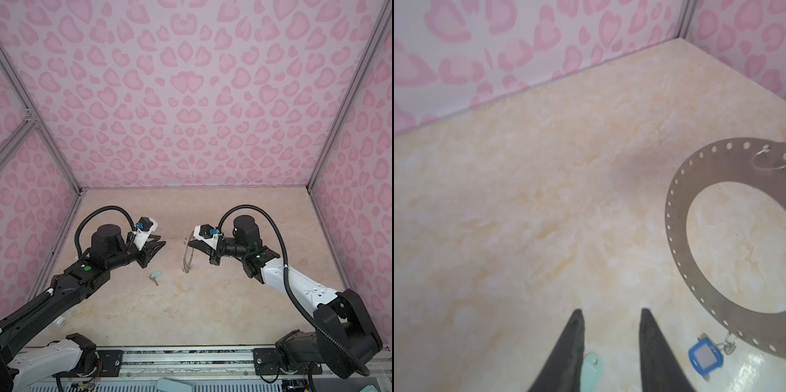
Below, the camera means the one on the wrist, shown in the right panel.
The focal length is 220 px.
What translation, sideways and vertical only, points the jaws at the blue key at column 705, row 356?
Right by 10.9 cm, down by 18.2 cm
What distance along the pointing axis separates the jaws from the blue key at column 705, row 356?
8.5 cm
